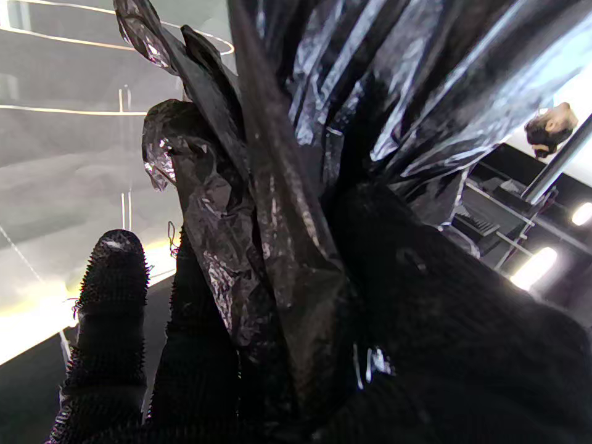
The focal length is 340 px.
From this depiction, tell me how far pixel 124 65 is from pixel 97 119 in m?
0.081

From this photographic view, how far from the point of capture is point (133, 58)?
1.422 ft

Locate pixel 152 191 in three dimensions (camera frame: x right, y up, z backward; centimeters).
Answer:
(-24.3, 5.1, -54.5)

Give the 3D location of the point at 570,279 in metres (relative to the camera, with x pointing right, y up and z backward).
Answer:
(3.312, -0.703, -4.432)

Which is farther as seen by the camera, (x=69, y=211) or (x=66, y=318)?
(x=66, y=318)

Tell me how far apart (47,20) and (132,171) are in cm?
21.4

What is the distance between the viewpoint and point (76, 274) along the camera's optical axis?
511mm

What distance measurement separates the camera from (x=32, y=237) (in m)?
0.433

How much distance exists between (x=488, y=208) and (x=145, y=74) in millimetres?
4872

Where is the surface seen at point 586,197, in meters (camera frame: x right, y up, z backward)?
(4.038, 0.347, -5.138)

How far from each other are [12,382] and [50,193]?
2032 millimetres

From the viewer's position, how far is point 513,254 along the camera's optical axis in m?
4.264

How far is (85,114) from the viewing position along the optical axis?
41.8 cm

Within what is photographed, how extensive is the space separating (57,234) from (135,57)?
0.905 ft

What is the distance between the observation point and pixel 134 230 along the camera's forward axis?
55.4 cm

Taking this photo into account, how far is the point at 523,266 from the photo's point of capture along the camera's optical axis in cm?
419.0

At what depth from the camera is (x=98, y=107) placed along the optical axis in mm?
427

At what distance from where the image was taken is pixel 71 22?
368 millimetres

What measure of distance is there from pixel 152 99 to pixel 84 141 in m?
0.113
